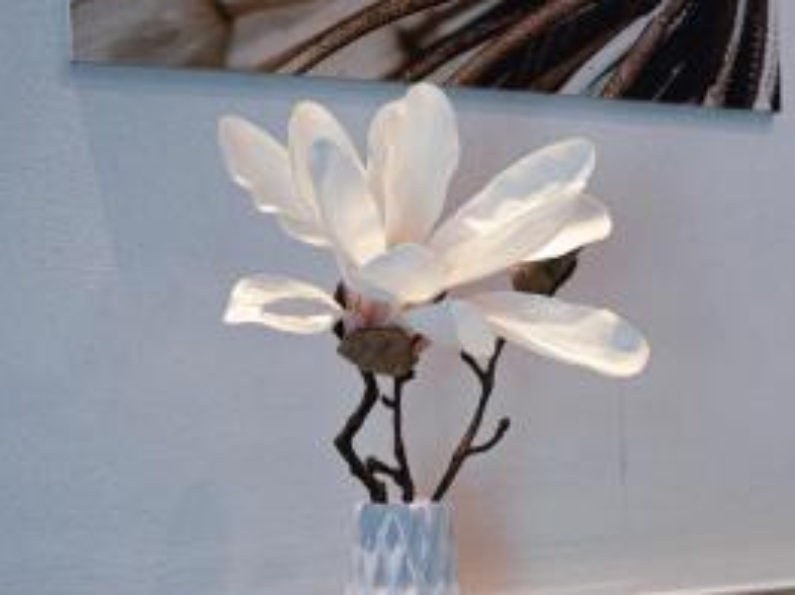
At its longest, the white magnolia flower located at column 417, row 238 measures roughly 18.1 centimeters.
